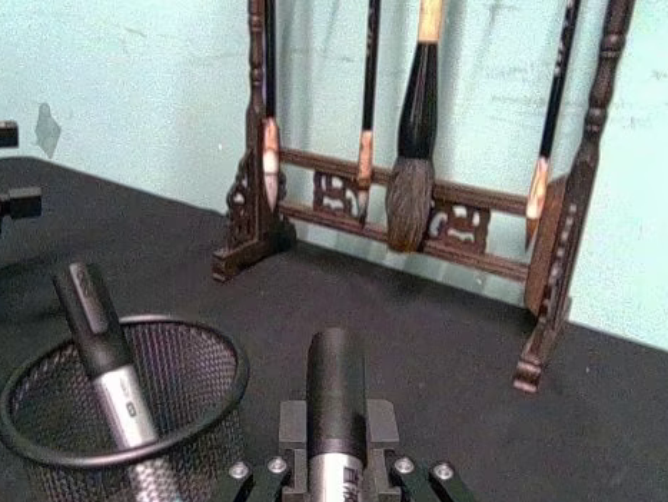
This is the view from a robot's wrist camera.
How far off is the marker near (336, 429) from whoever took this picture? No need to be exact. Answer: The depth is 15 cm.
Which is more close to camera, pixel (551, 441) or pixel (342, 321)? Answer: Pixel (551, 441) sits closer.
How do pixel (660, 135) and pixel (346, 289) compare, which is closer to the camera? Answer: I'd say pixel (660, 135).
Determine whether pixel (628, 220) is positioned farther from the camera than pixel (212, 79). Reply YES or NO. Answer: NO
